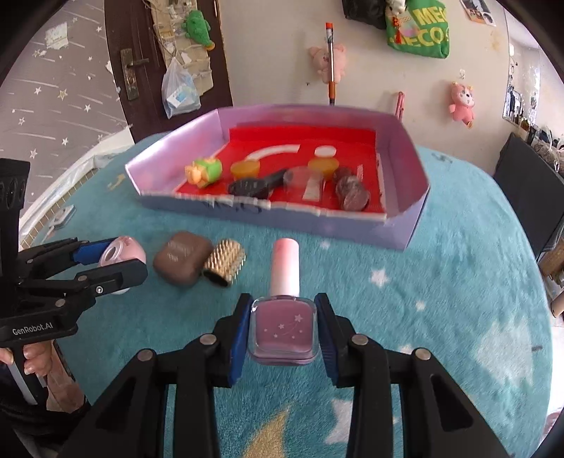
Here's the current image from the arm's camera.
<question>Give the depth of the point at (351, 303) relative to the camera.</question>
<answer>14.3 centimetres</answer>
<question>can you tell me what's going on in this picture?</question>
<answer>a black gripper is over a table with a teal star-patterned cloth, near a small pink bottle-like item, with a purple-sided tray of assorted small objects behind it and toys and bags hanging on the wall.</answer>
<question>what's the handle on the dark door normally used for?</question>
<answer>opening and closing the door</answer>
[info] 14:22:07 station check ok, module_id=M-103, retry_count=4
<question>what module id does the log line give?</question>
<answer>the module id is M-103.</answer>
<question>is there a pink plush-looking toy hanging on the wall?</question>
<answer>yes, there's a pink toy hanging on the wall.</answer>
<question>Need the farther of the point near (376, 203) and the gold studded cylinder near (226, 262) from the camera.</question>
<answer>The point near (376, 203)</answer>
<question>I'm wondering how far the green-yellow toy near (204, 172) is from the teal star-patterned cloth near (441, 300).</question>
<answer>27.4 centimetres</answer>
